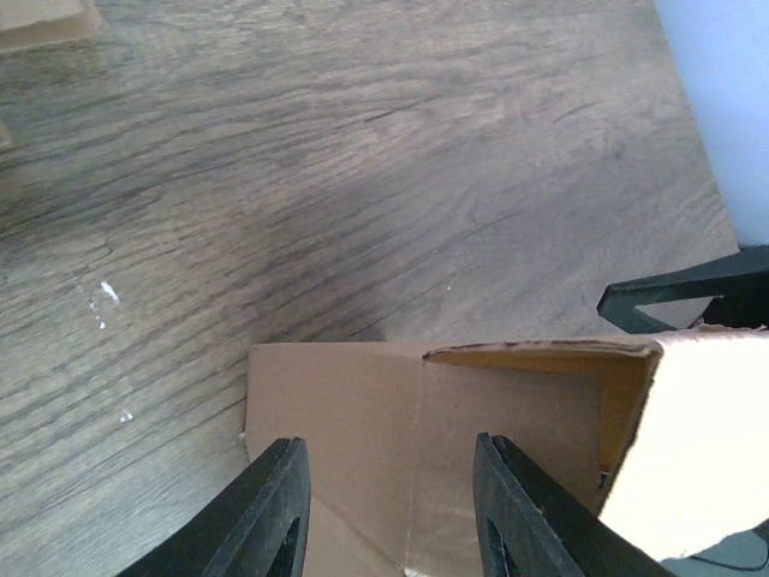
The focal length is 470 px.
the box at (x=661, y=411) side-to-side offset: 4.1 cm right.
